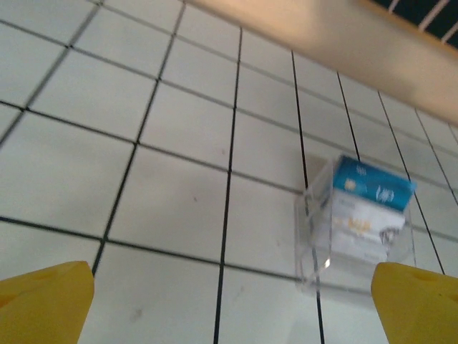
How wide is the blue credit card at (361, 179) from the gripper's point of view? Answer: approx. 3.2cm
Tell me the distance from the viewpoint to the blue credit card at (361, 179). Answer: approx. 27.8cm
